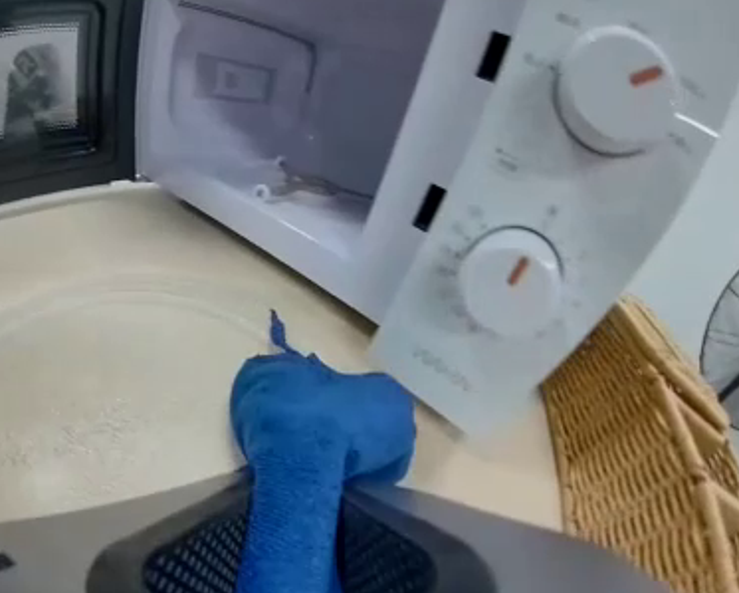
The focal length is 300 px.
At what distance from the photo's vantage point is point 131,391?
113mm

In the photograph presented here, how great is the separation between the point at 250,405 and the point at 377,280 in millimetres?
116

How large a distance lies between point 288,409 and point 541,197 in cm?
12.4

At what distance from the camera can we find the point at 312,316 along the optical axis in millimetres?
214

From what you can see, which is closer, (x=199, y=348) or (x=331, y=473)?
(x=331, y=473)

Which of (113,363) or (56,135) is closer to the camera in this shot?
(113,363)

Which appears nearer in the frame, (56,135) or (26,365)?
(26,365)

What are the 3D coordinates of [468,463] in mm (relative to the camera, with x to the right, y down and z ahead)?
(63, 96, 165)

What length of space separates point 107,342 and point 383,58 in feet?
1.480

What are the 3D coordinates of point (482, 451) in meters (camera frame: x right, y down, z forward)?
(0.075, 0.094, 0.176)

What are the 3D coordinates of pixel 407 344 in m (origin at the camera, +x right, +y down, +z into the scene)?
(0.020, 0.025, 0.158)

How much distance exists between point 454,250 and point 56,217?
35.1 centimetres

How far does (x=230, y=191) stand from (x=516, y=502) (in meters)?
0.314

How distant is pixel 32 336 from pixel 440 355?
0.764ft

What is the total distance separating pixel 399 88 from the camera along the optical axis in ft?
1.194

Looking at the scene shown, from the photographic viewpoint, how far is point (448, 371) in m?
0.152

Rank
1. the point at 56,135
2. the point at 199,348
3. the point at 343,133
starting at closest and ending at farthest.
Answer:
the point at 199,348 < the point at 56,135 < the point at 343,133

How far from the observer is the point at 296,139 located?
17.46 inches

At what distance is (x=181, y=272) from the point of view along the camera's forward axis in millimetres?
198

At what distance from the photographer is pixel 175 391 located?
0.125 m

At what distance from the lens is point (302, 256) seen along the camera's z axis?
0.706 feet

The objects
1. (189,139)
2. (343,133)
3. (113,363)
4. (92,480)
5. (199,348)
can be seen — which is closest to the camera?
(92,480)

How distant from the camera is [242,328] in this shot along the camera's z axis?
0.179 m
